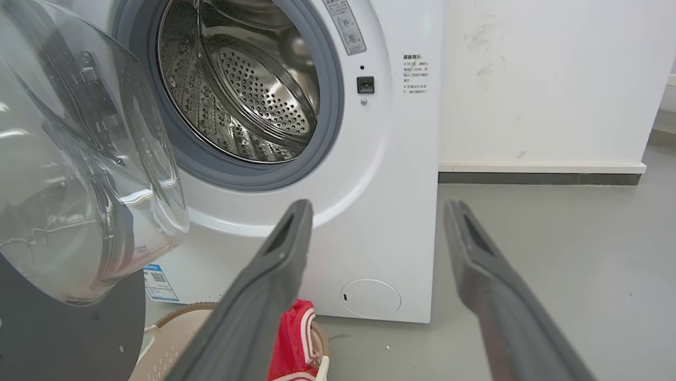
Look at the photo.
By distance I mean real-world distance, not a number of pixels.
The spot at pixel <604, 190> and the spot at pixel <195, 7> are 1.251 meters apart.
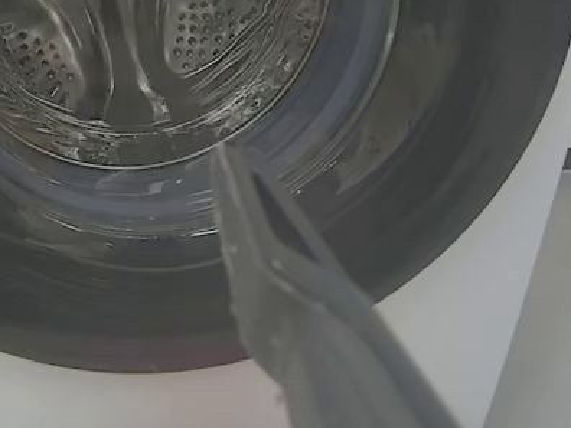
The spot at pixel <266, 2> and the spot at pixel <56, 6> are 0.148 meters apart.
